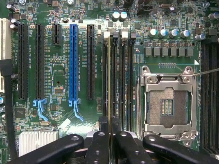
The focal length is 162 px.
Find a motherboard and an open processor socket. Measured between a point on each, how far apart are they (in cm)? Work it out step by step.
Motherboard: pixel (61, 55), depth ≈ 19.8 cm
Open processor socket: pixel (167, 100), depth ≈ 20.0 cm
Offset in the image plane ≈ 14.4 cm
Depth offset = 20.0 − 19.8 = 0.2 cm
Straight-line distance = √(offset in the image plane² + depth offset²) = √(14.4² + 0.2²) = 14.4 cm
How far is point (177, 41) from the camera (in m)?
0.202
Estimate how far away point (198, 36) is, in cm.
19.8
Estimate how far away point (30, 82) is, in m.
0.197
